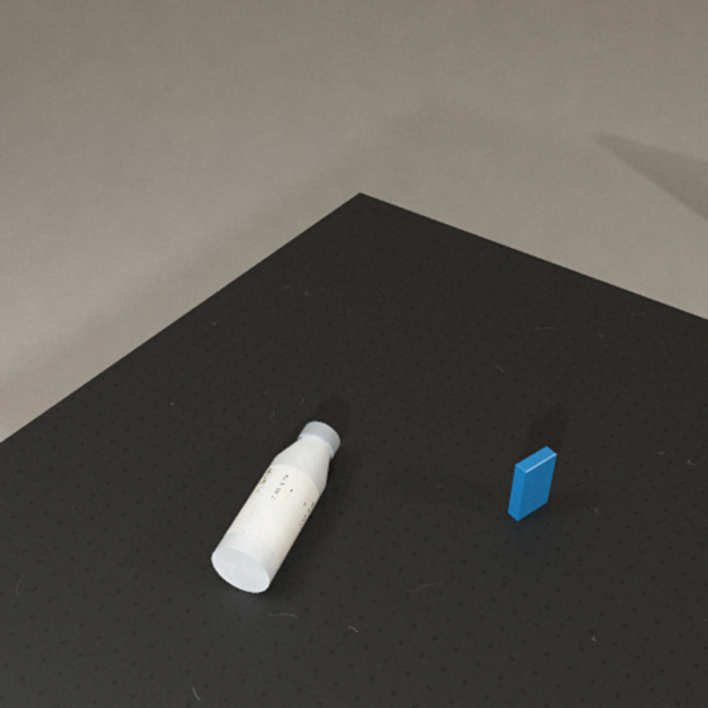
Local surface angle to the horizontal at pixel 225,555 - 90°
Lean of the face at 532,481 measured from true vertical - 0°
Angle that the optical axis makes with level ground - 40°
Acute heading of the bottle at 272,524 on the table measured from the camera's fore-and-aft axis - 22°
